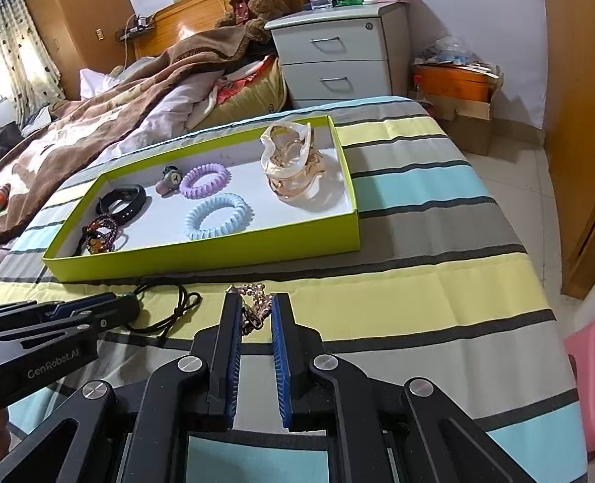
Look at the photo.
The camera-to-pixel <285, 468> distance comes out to 11.7 cm.
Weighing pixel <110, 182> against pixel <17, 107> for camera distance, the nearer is pixel <110, 182>.
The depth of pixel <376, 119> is 32.9 cm.
